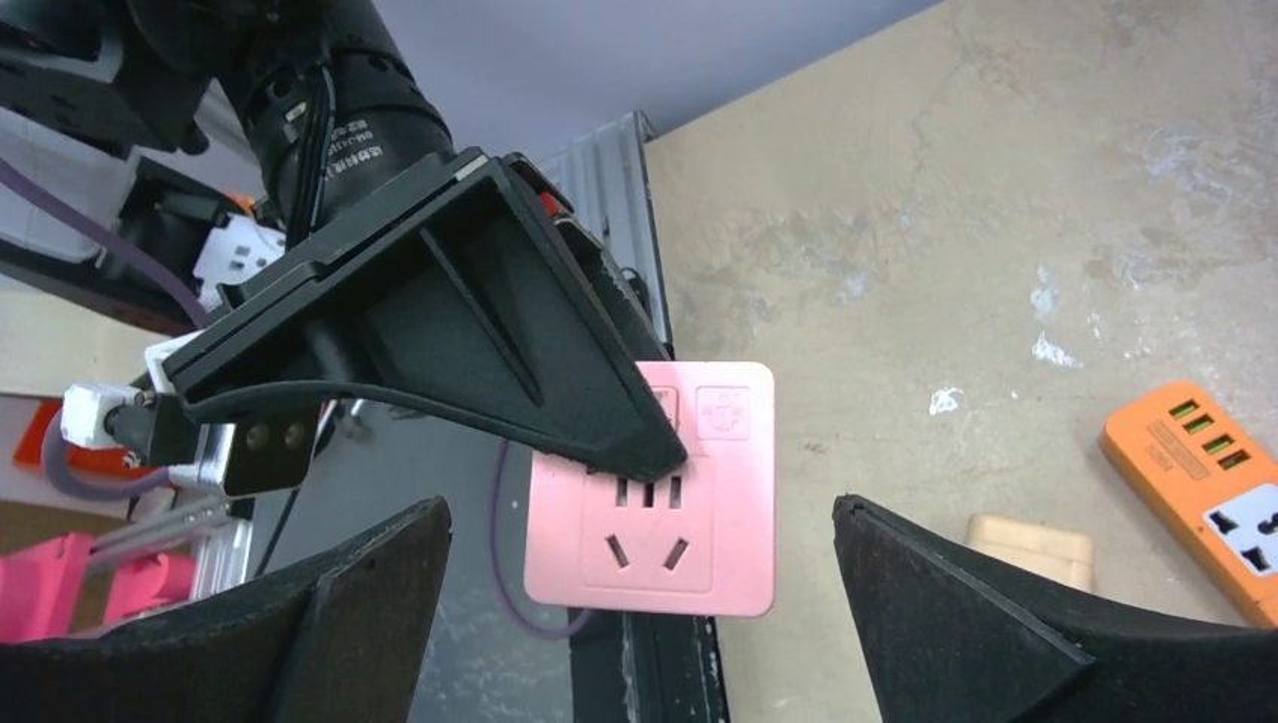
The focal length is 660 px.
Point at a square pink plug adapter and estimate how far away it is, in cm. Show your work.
Location: (663, 546)
Endpoints: (531, 480), (774, 491)
Apparent span = √((774 − 531)² + (491 − 480)²) = 243 px
Physical span ≈ 5.8 cm
Depth = focal length × physical span / apparent span = 660 × 5.8 / 243 = 15.8 cm
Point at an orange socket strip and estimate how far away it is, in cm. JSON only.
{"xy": [1177, 448], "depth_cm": 33.2}
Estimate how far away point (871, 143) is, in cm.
52.2
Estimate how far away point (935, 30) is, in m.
0.53
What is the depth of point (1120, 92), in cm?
44.2
